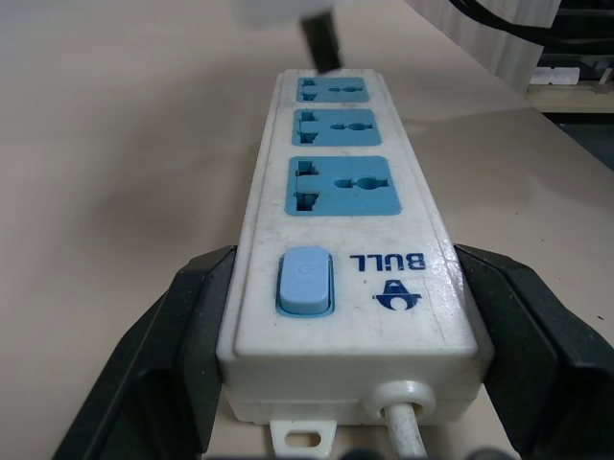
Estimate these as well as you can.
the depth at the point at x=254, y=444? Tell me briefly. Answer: From the viewpoint of this photo, the point at x=254, y=444 is 91 mm away.
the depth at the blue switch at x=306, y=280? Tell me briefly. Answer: From the viewpoint of this photo, the blue switch at x=306, y=280 is 82 mm away.
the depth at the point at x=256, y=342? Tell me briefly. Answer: From the viewpoint of this photo, the point at x=256, y=342 is 75 mm away.
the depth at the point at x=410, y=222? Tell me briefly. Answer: From the viewpoint of this photo, the point at x=410, y=222 is 101 mm away.
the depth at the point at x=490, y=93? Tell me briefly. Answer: From the viewpoint of this photo, the point at x=490, y=93 is 261 mm away.
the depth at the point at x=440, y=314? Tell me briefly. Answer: From the viewpoint of this photo, the point at x=440, y=314 is 79 mm away.
